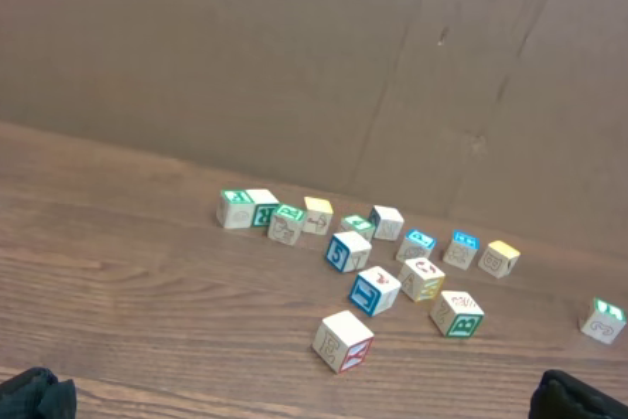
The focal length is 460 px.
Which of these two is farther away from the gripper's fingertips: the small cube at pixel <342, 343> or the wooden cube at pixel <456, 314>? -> The wooden cube.
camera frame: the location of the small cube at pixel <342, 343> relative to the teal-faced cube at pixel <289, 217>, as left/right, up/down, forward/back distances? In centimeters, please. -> Right: 3.8 centimeters, down: 9.7 centimeters, back: 14.4 centimeters.
